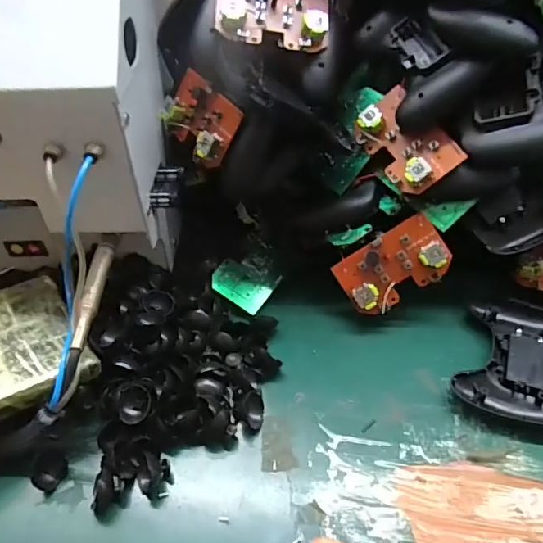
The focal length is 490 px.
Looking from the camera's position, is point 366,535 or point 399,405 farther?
point 399,405

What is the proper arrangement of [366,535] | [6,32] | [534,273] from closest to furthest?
1. [366,535]
2. [6,32]
3. [534,273]

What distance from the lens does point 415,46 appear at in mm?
423

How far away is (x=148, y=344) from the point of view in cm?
40.1

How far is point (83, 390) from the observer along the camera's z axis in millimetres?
376

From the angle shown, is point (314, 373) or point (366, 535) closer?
point (366, 535)

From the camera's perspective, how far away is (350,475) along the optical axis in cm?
34.4

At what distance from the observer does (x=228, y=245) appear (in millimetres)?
488

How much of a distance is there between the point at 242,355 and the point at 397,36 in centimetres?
30.1

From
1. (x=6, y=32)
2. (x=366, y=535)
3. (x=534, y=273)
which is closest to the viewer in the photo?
(x=366, y=535)

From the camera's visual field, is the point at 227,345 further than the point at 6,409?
Yes

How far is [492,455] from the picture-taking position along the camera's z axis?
0.36 meters

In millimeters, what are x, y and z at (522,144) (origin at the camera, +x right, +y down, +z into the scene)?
(196, -99, 394)

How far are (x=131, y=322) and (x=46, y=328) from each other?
67 mm

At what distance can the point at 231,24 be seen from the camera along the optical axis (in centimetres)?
38.2

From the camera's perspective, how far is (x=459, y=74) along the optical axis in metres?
0.40

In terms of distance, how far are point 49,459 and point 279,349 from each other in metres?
0.20

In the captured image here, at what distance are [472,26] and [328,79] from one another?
0.373 feet

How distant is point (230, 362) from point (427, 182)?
8.74 inches

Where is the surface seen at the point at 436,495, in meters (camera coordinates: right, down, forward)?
(0.112, 0.152, 0.334)

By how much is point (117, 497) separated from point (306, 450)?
13.6 centimetres

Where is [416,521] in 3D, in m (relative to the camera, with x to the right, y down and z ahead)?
(0.095, 0.164, 0.321)

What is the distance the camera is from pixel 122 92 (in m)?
0.34
